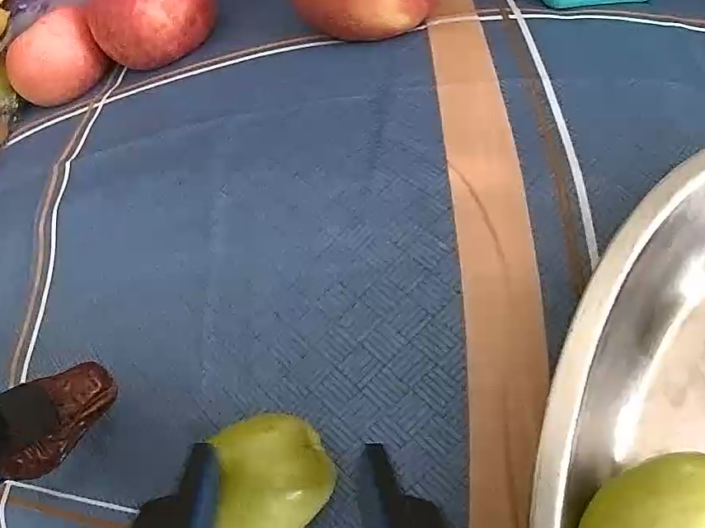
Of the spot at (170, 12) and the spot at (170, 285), the spot at (170, 12) is higher.
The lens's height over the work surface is 14.7 centimetres.
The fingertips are 2.2 centimetres off the work surface.
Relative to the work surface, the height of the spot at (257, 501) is 4.2 centimetres.
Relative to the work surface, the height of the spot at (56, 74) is 2.2 centimetres.
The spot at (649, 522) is 3.1 centimetres above the work surface.
